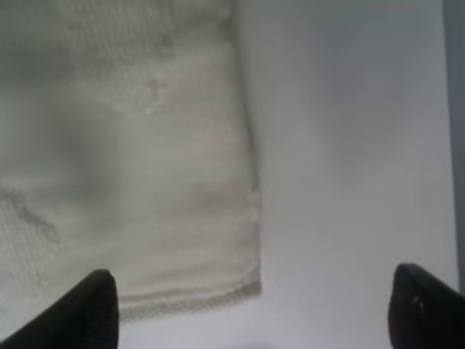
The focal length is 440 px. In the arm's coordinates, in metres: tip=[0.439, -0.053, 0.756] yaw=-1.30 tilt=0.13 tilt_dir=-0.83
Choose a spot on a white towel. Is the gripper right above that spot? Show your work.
White towel: pixel (128, 177)
Spot straight below the gripper: (234, 227)
Offset right in the picture ≈ -0.035 m
Offset up in the picture ≈ 0.019 m
Picture right, in the arm's axes = (cos(yaw), sin(yaw)) = (cos(-1.30), sin(-1.30)) = (0.267, -0.964)
Picture up, in the arm's axes = (-sin(yaw), cos(yaw)) = (0.964, 0.267)
Move = offset right × picture right + offset up × picture up = -0.035 × (0.267, -0.964) + 0.019 × (0.964, 0.267) = (0.009, 0.039) m
Goal = tip + move = (0.439, -0.053) + (0.009, 0.039) = (0.448, -0.014) m
Length of the move = √(0.009² + 0.039²) = 0.040 m
Lined up (within 0.02 m)? 0.040 ≥ 0.02, so no
